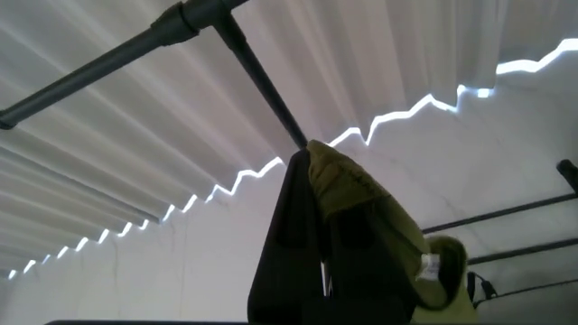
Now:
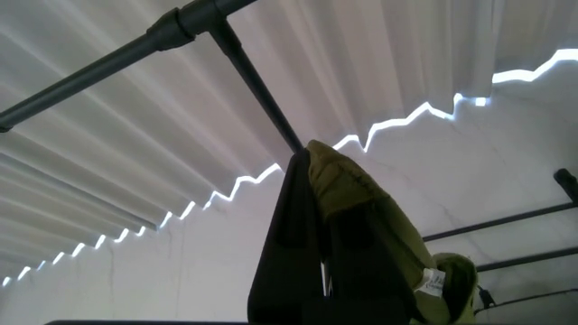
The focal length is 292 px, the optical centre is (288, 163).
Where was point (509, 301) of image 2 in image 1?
[511, 292]
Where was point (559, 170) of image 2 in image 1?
[562, 161]
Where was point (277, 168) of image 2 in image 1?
[279, 162]
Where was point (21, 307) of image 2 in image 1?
[28, 300]
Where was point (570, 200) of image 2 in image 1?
[573, 191]
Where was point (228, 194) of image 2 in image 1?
[229, 188]
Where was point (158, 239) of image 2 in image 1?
[161, 233]
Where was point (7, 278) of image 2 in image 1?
[13, 271]
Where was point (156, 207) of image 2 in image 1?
[159, 200]
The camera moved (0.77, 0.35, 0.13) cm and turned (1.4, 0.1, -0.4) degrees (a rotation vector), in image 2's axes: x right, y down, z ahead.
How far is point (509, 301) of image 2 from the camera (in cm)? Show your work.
Same point in image 1: (511, 292)
Lens distortion: small
Corrected for the turn = (511, 292) rotated by (-1.4, -0.1, 0.4) degrees = (512, 302)
Parallax in x = 512 - 509 = 3 px, too small to triangulate
Depth by eye ~ 92.8 cm
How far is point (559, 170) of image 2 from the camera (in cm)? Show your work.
Same point in image 1: (562, 161)
Lens distortion: small
Corrected for the turn = (562, 161) rotated by (-1.4, -0.1, 0.4) degrees = (561, 170)
Parallax in x = 561 - 559 = 2 px, too small to triangulate
Depth by eye ~ 102.9 cm
